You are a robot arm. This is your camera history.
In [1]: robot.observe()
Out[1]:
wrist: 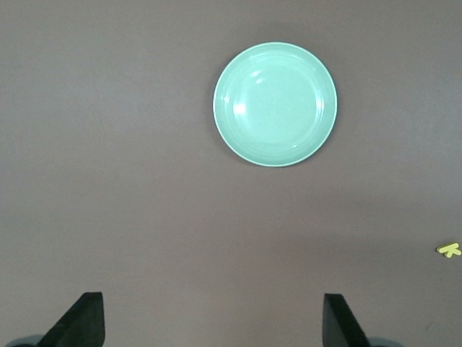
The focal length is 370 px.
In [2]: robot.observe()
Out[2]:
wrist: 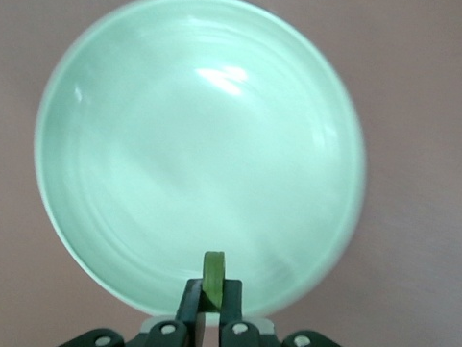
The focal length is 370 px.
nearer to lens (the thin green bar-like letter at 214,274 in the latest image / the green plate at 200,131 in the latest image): the thin green bar-like letter
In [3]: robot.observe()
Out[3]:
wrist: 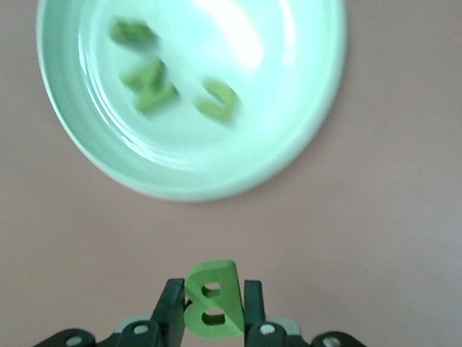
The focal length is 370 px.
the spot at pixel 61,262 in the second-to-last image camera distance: 280 millimetres
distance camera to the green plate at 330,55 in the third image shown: 220 millimetres
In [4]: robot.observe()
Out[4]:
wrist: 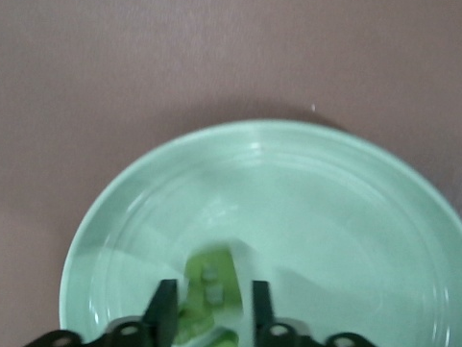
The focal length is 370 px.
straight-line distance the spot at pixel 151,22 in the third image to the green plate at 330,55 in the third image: 123 millimetres
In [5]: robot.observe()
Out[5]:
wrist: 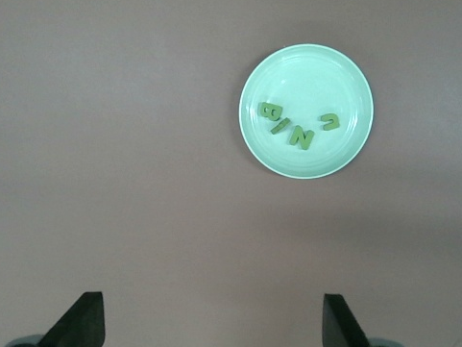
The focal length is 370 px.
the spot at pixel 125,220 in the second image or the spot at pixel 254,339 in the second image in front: the spot at pixel 254,339 in the second image
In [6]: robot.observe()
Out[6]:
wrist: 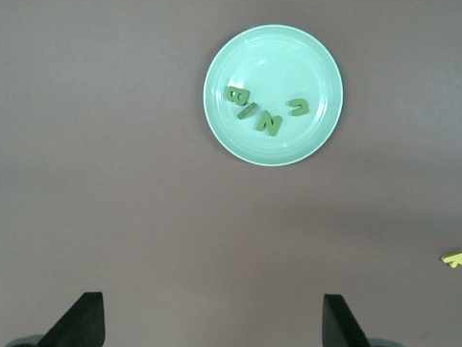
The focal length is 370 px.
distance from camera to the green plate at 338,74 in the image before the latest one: 555 millimetres
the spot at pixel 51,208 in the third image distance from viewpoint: 302 millimetres
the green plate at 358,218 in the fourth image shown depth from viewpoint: 173 millimetres
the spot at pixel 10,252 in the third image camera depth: 317 millimetres
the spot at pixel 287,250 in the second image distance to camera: 239 millimetres
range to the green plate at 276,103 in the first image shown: 620 millimetres
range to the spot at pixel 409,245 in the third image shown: 248 millimetres
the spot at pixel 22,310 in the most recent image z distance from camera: 654 millimetres
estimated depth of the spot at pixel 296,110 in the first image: 618 millimetres
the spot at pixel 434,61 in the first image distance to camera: 604 millimetres
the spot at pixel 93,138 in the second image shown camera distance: 248 millimetres
